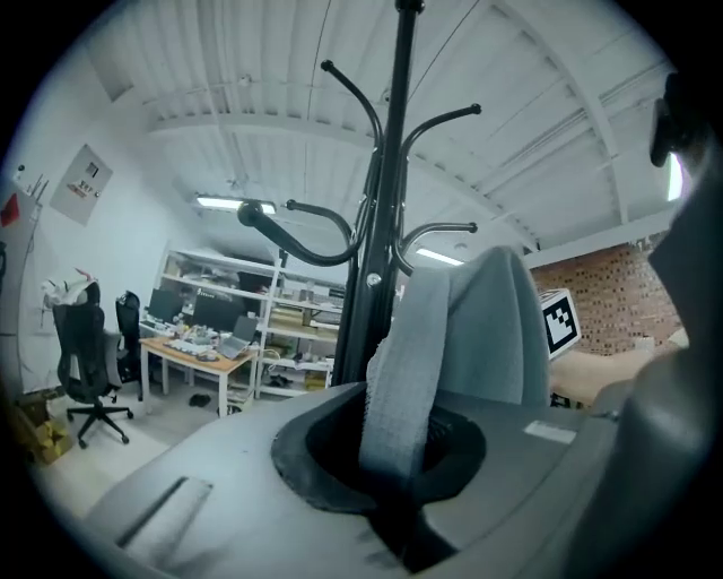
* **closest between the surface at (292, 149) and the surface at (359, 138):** the surface at (359, 138)
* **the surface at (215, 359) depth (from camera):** 1.2 m
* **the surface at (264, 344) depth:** 2.1 m
